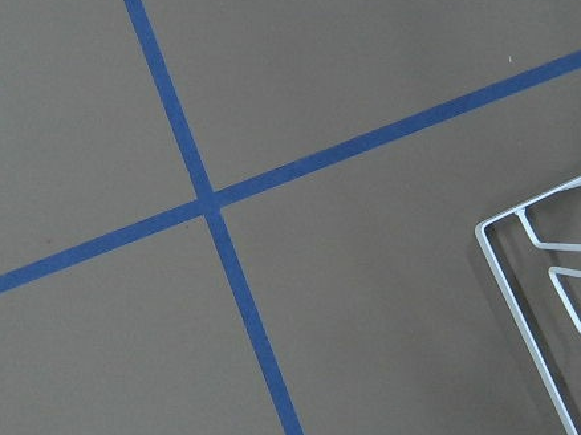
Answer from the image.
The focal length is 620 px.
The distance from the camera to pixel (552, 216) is 0.364 m.
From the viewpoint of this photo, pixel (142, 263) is 0.372 m away.
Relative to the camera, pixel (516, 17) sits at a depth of 0.371 m.
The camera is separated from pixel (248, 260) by 0.370 m.
